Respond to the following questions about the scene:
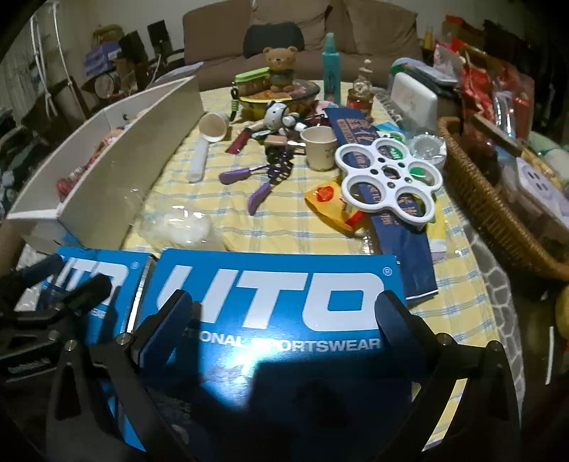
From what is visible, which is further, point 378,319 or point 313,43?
point 313,43

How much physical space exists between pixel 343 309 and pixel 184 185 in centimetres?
26.9

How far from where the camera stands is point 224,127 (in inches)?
12.94

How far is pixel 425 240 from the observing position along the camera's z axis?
16.5 centimetres

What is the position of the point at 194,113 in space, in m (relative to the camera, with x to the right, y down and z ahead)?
(-0.187, -0.244, 0.387)

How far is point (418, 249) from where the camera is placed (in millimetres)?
161

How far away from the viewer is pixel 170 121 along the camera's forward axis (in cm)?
30.2

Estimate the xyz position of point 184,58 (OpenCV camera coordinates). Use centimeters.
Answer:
(-77.4, -133.9, 119.7)

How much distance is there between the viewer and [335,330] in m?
0.107

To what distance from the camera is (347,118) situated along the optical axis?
269 millimetres

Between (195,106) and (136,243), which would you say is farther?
(195,106)

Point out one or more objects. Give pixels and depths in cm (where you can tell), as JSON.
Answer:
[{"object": "white round-holed tray", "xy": [388, 178], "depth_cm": 18.8}, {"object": "teal bottle", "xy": [331, 68], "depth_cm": 33.5}, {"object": "wicker basket", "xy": [498, 213]}, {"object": "yellow checked cloth", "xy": [277, 227], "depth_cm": 23.3}, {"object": "yellow snack bag", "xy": [331, 203], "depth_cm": 23.2}]

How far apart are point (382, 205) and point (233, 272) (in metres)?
0.131

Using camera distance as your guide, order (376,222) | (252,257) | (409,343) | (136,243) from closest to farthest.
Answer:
(409,343), (252,257), (376,222), (136,243)

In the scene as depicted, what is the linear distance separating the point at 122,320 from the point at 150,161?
242 millimetres

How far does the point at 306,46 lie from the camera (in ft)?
3.595

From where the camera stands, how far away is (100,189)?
172mm

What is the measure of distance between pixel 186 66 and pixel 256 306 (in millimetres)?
1581
